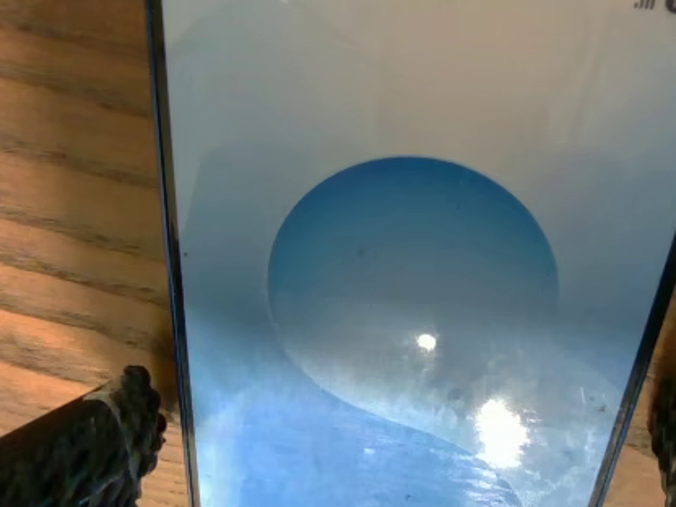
Query: lateral/vertical alignment correction for the phone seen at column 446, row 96
Result: right 0.005 m; up 0.057 m
Query: How far is the phone from me, looking through this camera?
Result: approx. 0.068 m
